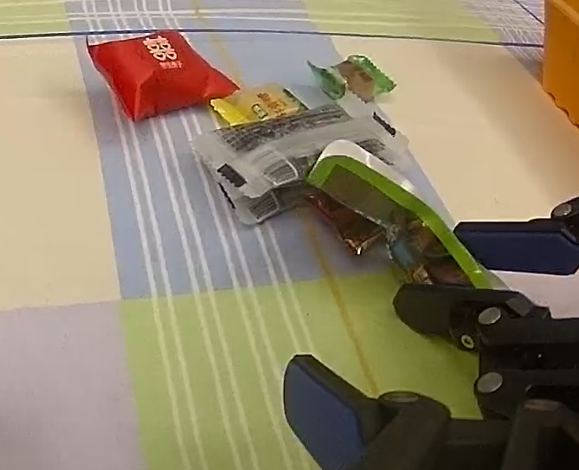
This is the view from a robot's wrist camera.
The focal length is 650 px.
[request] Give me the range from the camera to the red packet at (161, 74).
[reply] 26.8 centimetres
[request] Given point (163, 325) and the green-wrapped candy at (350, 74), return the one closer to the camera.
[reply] point (163, 325)
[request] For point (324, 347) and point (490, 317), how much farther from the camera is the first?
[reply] 3.0 centimetres
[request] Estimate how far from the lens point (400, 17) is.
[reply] 42.0 centimetres
